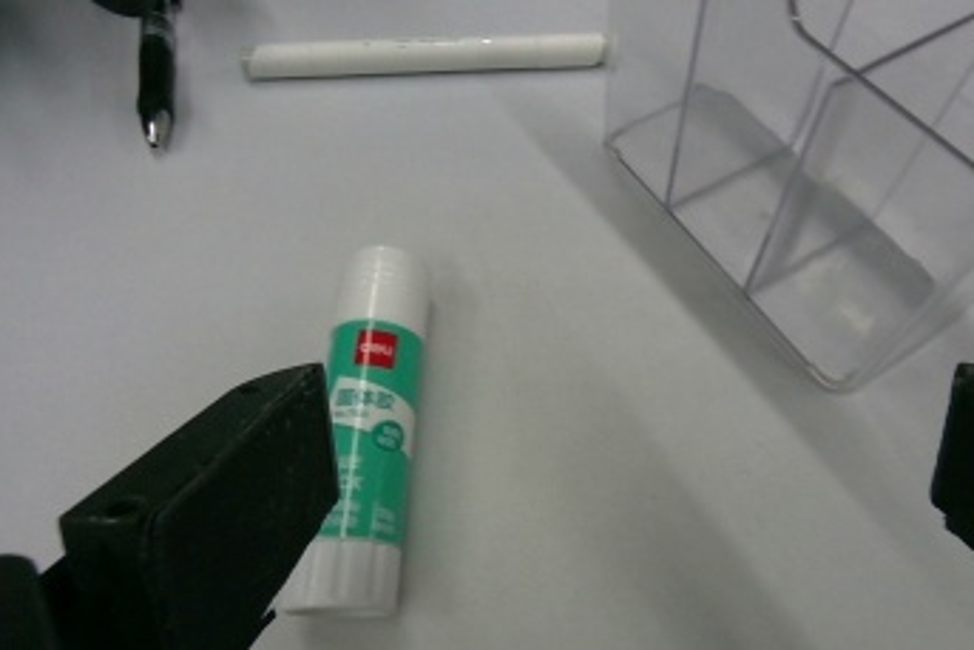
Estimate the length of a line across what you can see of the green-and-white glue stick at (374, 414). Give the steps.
Real size ≈ 9.5 cm
Edges: (336, 612), (406, 253)
Apparent size = √((406 − 336)² + (612 − 253)²) = 366 px
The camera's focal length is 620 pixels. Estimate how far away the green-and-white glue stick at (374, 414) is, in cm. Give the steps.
Depth = focal length × real size / apparent size = 620 × 9.5 / 366 = 16.1 cm
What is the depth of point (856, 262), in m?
0.147
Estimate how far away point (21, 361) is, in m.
0.186
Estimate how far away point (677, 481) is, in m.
0.169
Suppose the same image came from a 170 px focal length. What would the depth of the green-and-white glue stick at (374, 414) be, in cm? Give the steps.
Depth = focal length × real size / apparent size = 170 × 9.5 / 366 = 4.4 cm
